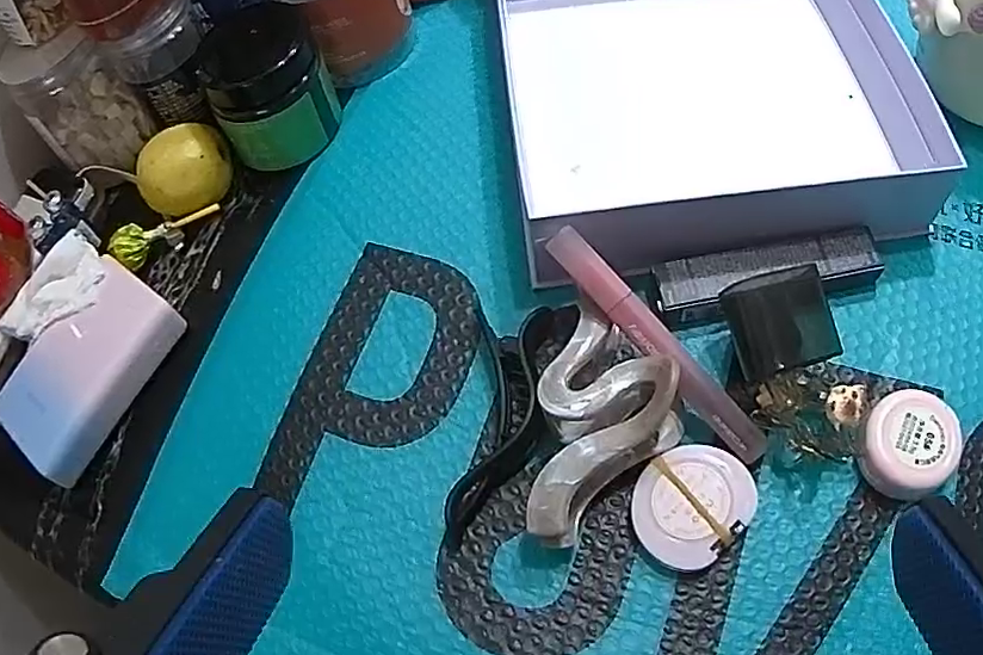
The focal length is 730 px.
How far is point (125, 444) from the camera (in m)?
0.325
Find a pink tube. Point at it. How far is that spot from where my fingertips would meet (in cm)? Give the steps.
Where the fingertips would meet: pixel (583, 474), depth ≈ 13.1 cm
Pink tube: pixel (598, 280), depth ≈ 31.2 cm
Ahead = object depth - fingertip depth = 31.2 - 13.1 = 18.1 cm
Right of the fingertips ≈ 0.6 cm
Down from the fingertips ≈ -3.6 cm
Total distance = sqrt(ahead^2 + right^2 + down^2) = sqrt(18.1^2 + 0.6^2 + (-3.6)^2) = 18.5 cm
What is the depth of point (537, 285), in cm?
35.9
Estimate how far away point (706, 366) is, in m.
0.340
